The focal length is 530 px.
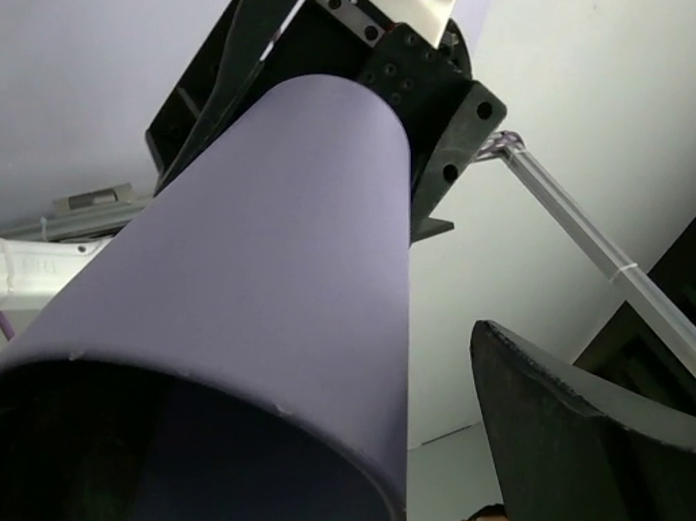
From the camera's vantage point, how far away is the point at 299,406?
2.99 inches

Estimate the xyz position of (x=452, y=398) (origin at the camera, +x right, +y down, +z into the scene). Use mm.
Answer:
(449, 598, 2281)

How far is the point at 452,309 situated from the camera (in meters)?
1.64

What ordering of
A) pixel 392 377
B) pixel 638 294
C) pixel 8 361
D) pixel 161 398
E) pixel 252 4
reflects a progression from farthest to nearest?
pixel 638 294
pixel 252 4
pixel 161 398
pixel 392 377
pixel 8 361

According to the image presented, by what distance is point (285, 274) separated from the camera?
0.10m

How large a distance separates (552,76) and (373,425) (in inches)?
41.94

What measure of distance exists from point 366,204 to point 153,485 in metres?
0.09

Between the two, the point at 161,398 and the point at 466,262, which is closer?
the point at 161,398

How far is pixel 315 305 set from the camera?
9.4cm

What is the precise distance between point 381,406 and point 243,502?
2.37 inches

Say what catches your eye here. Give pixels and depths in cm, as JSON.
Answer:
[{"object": "tumbler", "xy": [264, 301], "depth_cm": 8.9}]

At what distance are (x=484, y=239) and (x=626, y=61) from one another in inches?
20.68

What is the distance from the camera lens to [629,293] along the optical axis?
72.3 cm

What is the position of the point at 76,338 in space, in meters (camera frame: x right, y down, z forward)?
(-0.039, 0.011, 0.074)

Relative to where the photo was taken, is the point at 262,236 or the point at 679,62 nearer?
the point at 262,236

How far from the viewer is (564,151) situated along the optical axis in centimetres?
119.5

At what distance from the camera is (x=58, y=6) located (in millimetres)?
535

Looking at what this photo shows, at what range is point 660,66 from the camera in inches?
43.80
